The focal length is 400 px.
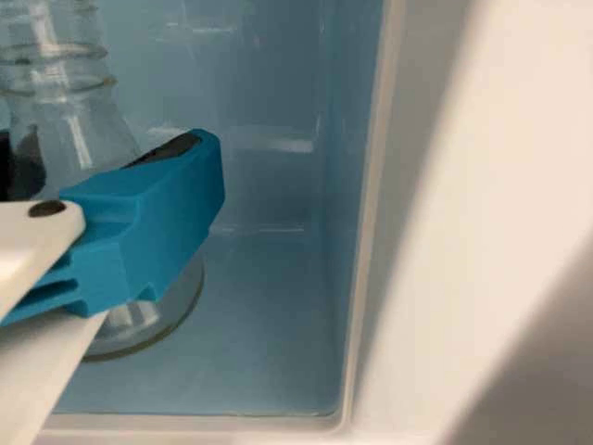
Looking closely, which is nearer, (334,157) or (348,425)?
(348,425)

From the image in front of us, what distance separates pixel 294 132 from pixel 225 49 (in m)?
0.054

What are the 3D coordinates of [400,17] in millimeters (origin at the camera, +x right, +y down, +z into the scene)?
(20, -38, 74)

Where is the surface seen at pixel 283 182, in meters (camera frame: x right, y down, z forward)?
(-0.005, -0.024, 0.240)

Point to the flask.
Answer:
(69, 120)

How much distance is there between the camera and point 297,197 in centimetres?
24.4

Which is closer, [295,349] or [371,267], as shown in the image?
[371,267]

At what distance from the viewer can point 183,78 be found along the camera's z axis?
20.9 centimetres

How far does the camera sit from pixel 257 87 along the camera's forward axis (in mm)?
211

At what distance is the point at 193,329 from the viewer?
0.191 m

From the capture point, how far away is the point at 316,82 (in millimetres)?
207

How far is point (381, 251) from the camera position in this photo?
9.9cm

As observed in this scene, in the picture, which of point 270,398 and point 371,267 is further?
point 270,398

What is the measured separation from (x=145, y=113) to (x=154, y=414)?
149 millimetres

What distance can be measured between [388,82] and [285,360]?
130 mm

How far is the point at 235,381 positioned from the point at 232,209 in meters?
0.112

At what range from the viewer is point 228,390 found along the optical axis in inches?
6.44

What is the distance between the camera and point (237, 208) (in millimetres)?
249
